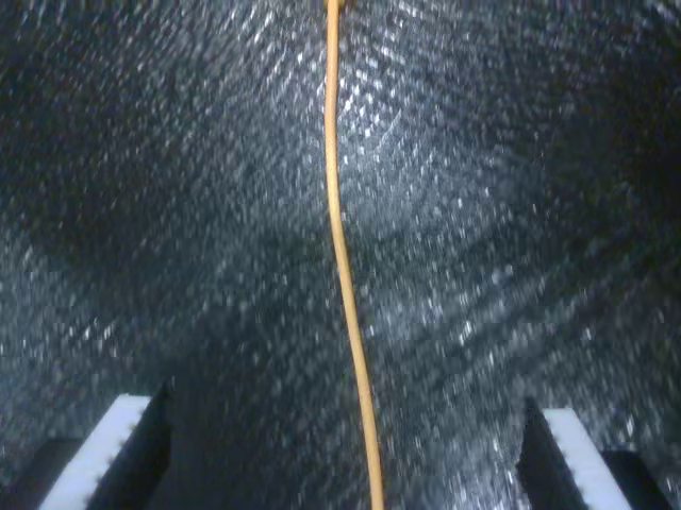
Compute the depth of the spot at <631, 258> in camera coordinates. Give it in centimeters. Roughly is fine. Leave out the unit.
35
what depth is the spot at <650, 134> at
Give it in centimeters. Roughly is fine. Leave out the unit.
36
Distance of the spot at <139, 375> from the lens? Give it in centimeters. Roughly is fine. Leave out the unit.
35
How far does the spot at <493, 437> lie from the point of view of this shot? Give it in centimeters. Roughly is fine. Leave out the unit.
34
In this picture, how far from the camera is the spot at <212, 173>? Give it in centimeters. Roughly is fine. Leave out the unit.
36
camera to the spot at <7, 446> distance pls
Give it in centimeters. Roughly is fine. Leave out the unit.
35
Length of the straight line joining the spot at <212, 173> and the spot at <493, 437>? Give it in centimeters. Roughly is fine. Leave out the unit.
21
